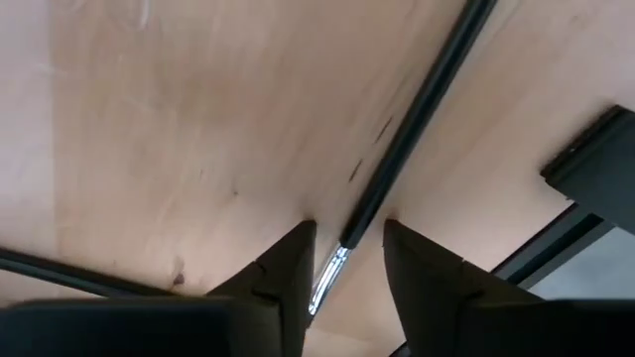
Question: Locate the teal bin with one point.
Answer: I can't answer that: there isn't a teal bin in the photo.

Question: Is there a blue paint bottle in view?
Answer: no

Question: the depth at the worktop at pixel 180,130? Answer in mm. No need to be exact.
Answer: Along the camera's viewing axis, the worktop at pixel 180,130 is 76mm out.

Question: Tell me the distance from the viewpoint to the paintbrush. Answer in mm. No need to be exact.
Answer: Relative to the camera, the paintbrush sits at a depth of 72mm.

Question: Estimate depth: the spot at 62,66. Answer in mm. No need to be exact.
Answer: The distance between the camera and the spot at 62,66 comes out to 73mm.

